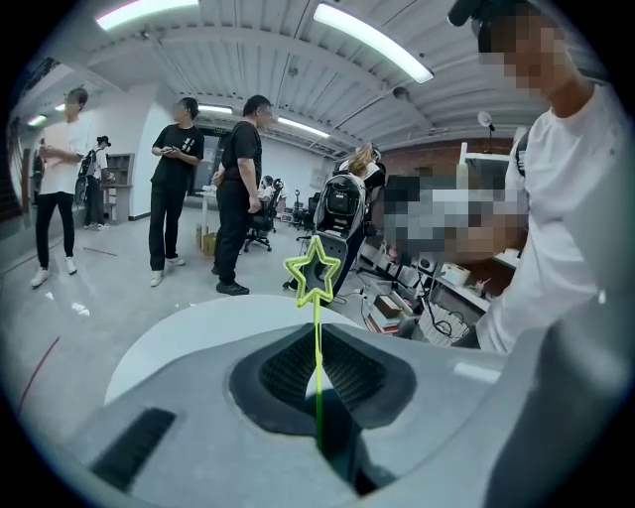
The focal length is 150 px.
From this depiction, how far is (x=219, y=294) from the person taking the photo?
3.965ft

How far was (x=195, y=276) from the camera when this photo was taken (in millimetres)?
1305

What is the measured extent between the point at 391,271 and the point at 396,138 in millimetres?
3088

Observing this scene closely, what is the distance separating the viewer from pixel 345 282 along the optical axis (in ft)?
6.63

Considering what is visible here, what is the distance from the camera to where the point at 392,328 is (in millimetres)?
1063

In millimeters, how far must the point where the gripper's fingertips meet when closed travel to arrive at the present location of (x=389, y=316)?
1202

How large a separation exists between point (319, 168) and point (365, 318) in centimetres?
496.9

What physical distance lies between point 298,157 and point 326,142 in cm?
108.0

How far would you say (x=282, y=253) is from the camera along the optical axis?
7.912ft

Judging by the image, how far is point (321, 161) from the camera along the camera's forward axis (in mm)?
4765

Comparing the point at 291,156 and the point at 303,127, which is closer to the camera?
the point at 303,127

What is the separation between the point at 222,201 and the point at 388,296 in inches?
63.63

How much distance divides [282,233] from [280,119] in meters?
2.69

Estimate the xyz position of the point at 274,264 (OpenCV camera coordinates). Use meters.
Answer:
(-0.596, 0.186, 2.003)

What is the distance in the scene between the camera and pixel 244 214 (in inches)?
43.02

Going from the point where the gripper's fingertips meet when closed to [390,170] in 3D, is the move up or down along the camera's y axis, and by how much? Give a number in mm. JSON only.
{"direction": "up", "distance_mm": 1833}

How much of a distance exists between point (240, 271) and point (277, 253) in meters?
0.81

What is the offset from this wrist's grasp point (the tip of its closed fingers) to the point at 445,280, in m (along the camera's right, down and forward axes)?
(1.179, 0.219, 1.015)

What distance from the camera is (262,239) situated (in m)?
2.57

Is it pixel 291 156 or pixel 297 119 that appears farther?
pixel 291 156

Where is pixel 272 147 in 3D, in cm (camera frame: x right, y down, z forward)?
(-145.7, -333.7, 414.2)

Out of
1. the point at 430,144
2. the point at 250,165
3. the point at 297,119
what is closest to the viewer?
the point at 250,165

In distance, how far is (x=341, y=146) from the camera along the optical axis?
4.22 m

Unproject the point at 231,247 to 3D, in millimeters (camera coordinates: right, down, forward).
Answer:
(-709, -28, 1135)

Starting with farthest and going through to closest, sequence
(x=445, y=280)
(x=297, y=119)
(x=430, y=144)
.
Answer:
(x=297, y=119) → (x=430, y=144) → (x=445, y=280)

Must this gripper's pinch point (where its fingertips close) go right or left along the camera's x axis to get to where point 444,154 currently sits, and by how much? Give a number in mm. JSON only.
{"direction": "right", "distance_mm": 2056}
